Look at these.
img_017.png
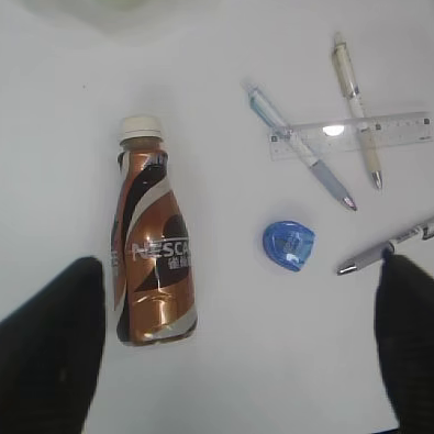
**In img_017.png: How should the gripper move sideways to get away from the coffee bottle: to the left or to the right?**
right

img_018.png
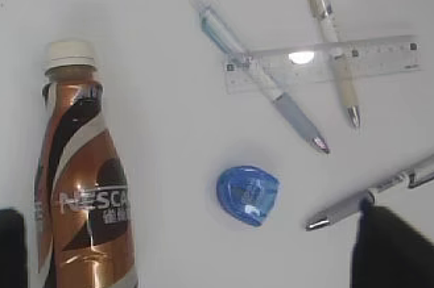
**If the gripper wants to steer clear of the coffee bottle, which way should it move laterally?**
right

